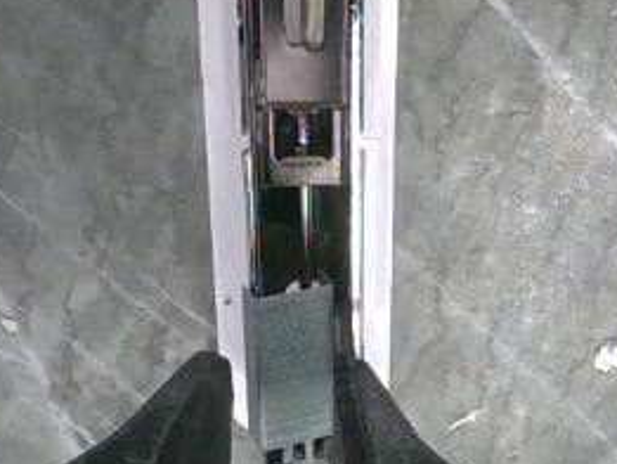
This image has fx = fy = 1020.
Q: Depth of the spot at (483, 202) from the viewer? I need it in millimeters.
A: 176
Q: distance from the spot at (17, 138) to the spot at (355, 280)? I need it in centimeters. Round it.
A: 6
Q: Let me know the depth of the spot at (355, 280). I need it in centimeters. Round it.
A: 14
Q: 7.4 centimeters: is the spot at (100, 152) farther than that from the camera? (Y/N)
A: Y
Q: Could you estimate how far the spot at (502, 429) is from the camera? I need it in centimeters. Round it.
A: 20
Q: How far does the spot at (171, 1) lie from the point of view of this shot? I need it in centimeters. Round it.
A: 16
